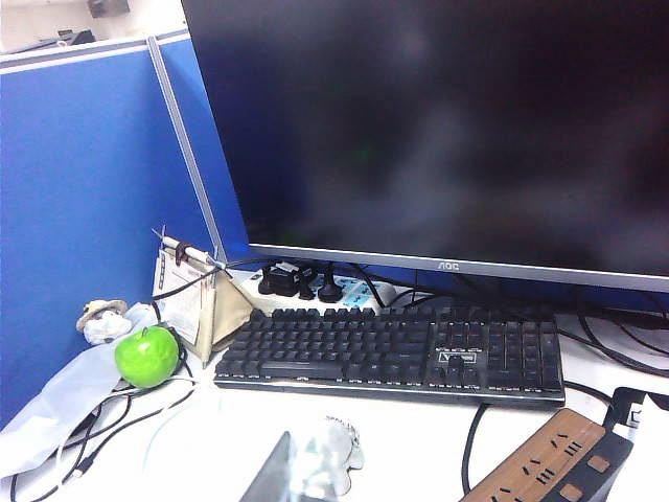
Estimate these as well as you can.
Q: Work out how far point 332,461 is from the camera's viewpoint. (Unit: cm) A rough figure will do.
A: approximately 49 centimeters
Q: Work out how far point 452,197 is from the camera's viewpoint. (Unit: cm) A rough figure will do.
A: approximately 51 centimeters
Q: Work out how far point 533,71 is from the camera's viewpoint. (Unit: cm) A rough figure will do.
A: approximately 41 centimeters
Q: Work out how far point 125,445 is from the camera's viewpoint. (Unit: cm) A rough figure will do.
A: approximately 58 centimeters
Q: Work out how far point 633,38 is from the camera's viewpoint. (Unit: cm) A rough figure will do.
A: approximately 37 centimeters
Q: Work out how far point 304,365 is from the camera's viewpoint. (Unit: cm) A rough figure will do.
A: approximately 60 centimeters
